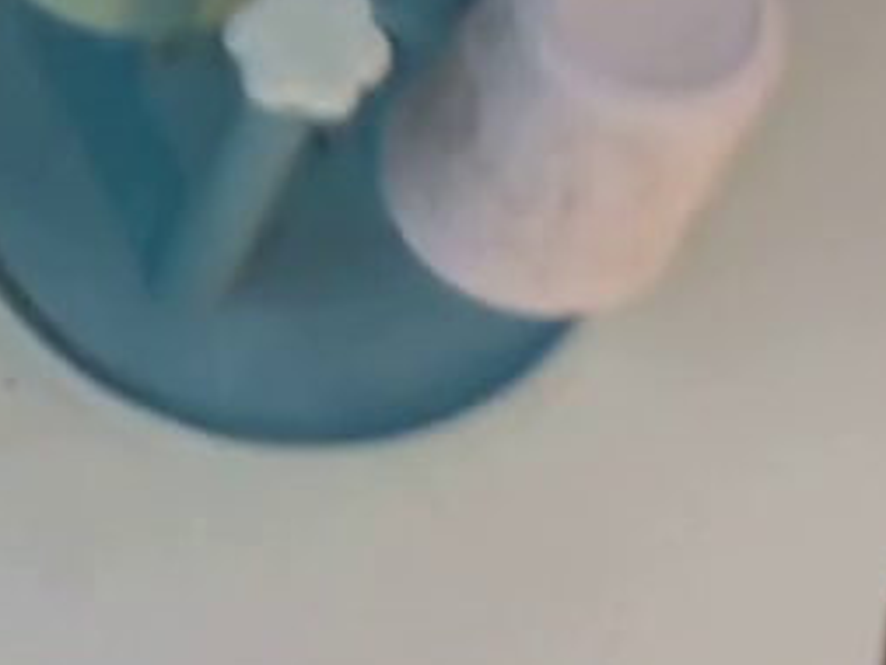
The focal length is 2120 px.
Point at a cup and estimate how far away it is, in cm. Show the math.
Location: (583, 113)
Edge pixels: (471, 17), (702, 205)
Size in pixels = √((702 − 471)² + (205 − 17)²) = 298 px
Real size ≈ 6.5 cm
Distance from the camera = focal length × real size ÷ size in pixels = 2120 × 6.5 ÷ 298 = 46.2 cm
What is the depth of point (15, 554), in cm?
51.1
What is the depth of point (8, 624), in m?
0.505
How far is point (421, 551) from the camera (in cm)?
53.0
